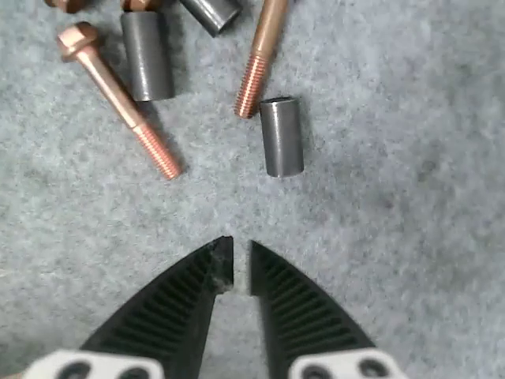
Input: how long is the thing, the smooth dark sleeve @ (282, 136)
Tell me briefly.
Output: The estimate for the length of the smooth dark sleeve @ (282, 136) is 3.6 cm.
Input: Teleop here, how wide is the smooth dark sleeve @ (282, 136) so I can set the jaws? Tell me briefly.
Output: In reality, the smooth dark sleeve @ (282, 136) is 1.8 cm wide.
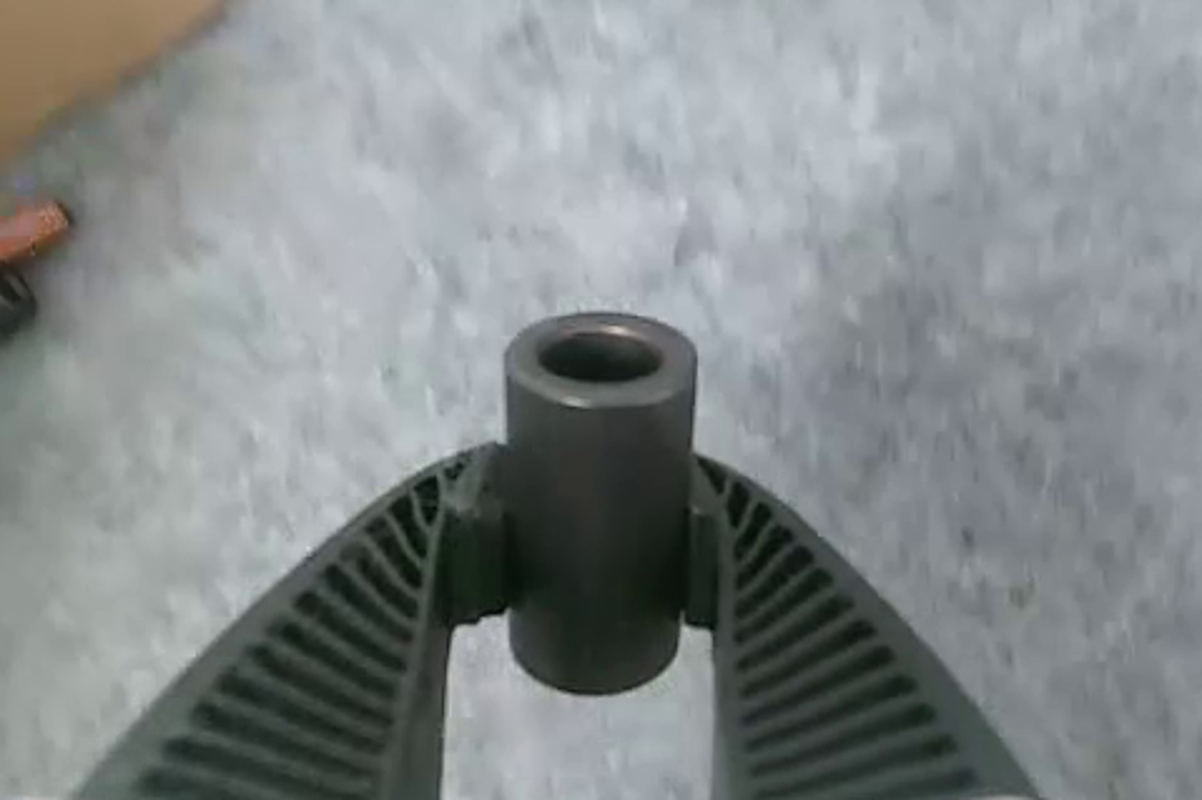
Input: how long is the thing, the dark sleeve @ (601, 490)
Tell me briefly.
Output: The estimate for the length of the dark sleeve @ (601, 490) is 4.2 cm.
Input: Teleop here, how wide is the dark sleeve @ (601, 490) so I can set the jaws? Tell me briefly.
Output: In reality, the dark sleeve @ (601, 490) is 2.1 cm wide.
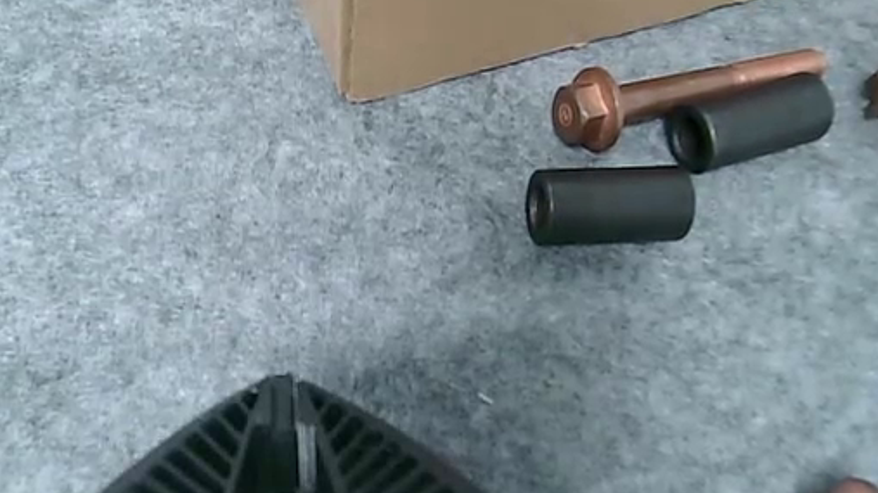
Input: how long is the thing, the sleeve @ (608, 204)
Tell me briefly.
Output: The estimate for the length of the sleeve @ (608, 204) is 3.7 cm.
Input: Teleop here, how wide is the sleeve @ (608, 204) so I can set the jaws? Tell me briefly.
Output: In reality, the sleeve @ (608, 204) is 1.7 cm wide.
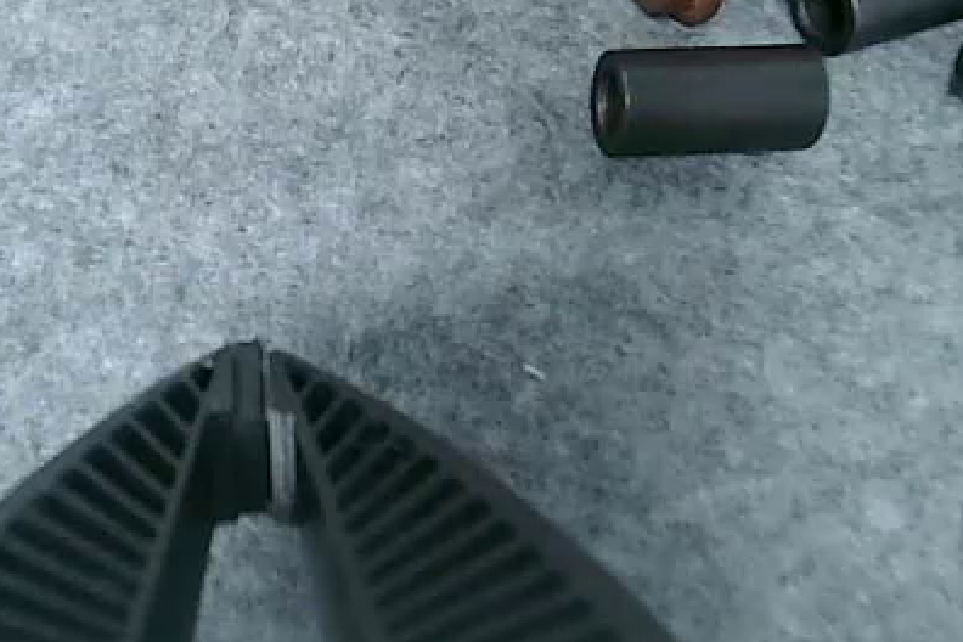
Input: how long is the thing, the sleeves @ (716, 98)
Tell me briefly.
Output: The estimate for the length of the sleeves @ (716, 98) is 3.7 cm.
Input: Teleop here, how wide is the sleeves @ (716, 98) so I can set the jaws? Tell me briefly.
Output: In reality, the sleeves @ (716, 98) is 1.7 cm wide.
